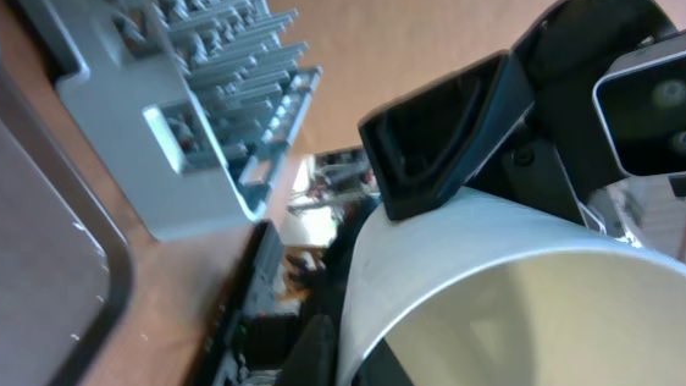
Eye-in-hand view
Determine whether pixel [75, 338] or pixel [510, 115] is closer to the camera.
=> Closer: pixel [510, 115]
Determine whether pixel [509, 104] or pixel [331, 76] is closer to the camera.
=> Closer: pixel [509, 104]
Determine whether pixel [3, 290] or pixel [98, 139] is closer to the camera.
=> Closer: pixel [3, 290]
